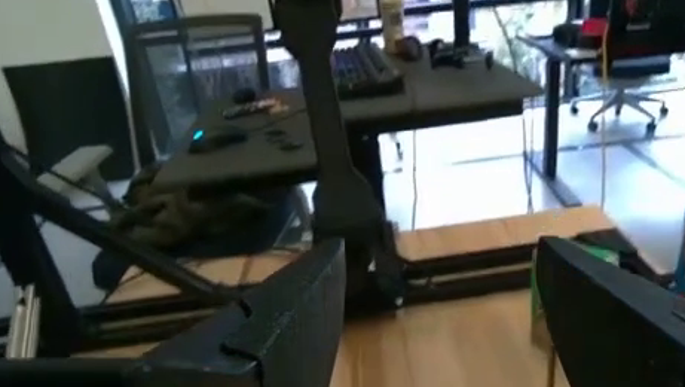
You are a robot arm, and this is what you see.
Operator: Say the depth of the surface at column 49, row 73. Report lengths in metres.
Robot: about 3.474 m
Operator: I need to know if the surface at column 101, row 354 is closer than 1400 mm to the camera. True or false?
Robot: true
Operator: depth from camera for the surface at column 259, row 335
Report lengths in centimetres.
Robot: about 6.6 cm
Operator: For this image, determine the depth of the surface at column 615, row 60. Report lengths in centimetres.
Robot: about 195.1 cm
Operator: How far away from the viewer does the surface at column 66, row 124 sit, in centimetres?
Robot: about 357.5 cm
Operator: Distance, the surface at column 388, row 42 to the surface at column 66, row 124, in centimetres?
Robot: about 304.1 cm
